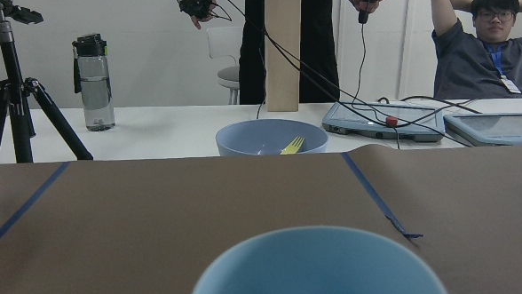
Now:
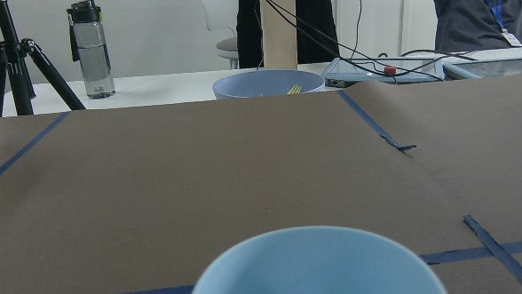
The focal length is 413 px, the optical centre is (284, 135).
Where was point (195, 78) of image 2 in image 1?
[196, 113]
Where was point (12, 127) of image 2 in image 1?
[11, 179]
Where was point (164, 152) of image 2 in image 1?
[166, 223]
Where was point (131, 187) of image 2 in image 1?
[132, 269]
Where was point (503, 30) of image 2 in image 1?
[502, 76]
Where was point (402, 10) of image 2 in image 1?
[402, 47]
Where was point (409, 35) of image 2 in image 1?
[408, 72]
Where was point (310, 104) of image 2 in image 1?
[314, 168]
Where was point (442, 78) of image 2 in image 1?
[443, 132]
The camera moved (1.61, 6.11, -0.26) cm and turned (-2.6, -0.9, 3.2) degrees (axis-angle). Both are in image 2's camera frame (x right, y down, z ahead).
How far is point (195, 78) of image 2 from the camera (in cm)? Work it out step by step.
Match in image 1: (196, 113)
Lens distortion: small
Without the rotation = (196, 113) rotated by (2.6, 0.9, -3.2) degrees = (201, 99)
Parallax in y = 99 − 78 = 21 px
Pixels from centre = 99 − 135 = -36 px
Depth = (focal length × move down − pixels from centre × move ahead) ÷ parallax = (413 × 6.11 − (-36) × (-0.26)) ÷ 21 = (2523.43 − 9.36) ÷ 21 = 2514.07 ÷ 21 = 119.7 cm
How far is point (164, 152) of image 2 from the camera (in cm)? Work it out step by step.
Match in image 1: (166, 223)
Lens distortion: small
Without the rotation = (166, 223) rotated by (2.6, 0.9, -3.2) degrees = (178, 209)
Parallax in y = 209 − 152 = 57 px
Pixels from centre = 209 − 135 = 74 px
Depth = (focal length × move down − pixels from centre × move ahead) ÷ parallax = (413 × 6.11 − 74 × (-0.26)) ÷ 57 = (2523.43 − (-19.24)) ÷ 57 = 2542.67 ÷ 57 = 44.6 cm
